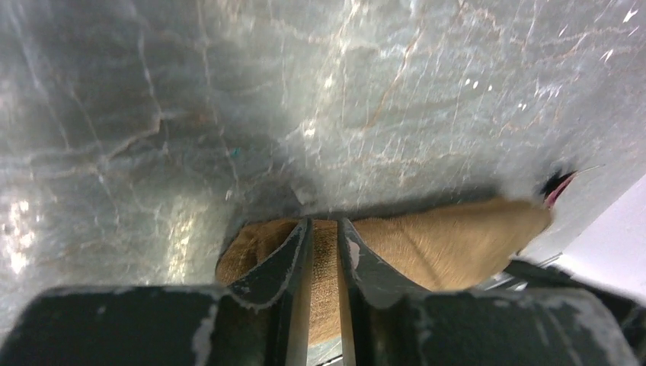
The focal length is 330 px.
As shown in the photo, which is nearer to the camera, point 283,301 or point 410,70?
point 283,301

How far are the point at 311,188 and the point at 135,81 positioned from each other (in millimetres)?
78

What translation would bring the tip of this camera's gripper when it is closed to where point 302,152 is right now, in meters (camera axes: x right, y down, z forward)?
(-0.008, -0.031, -0.024)

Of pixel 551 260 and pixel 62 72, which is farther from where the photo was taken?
pixel 551 260

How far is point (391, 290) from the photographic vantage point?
74 mm

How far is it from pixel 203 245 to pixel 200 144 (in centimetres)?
4.8

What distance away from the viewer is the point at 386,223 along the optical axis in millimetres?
180

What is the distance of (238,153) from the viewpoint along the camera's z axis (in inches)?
4.36

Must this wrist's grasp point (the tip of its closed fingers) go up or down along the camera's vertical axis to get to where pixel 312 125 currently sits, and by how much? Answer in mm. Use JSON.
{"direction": "up", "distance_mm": 40}

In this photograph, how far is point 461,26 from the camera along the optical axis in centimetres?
12.5

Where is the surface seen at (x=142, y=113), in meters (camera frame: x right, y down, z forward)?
(-0.049, -0.018, 0.086)

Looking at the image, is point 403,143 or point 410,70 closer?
point 410,70

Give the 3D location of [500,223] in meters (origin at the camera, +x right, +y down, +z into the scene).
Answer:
(0.128, 0.029, 0.244)

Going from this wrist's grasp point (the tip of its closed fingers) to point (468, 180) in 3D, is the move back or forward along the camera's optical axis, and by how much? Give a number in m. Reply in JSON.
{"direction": "forward", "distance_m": 0.070}

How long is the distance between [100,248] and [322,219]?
89mm

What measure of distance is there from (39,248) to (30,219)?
0.46 inches

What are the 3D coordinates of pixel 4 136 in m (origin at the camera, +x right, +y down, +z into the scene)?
(-0.074, -0.011, 0.074)

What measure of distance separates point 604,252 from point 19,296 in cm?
91.3

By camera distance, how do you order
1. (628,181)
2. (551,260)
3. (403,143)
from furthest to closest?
(551,260), (628,181), (403,143)

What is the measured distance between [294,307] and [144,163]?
6.3 centimetres

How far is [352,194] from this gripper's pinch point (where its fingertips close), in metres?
0.02

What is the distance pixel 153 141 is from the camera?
0.09 meters

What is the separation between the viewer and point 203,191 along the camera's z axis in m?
0.11

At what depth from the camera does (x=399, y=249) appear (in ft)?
0.58

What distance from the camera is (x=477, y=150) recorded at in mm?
198

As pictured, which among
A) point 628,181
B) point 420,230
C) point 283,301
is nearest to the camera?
point 283,301

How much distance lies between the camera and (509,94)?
17.5 centimetres
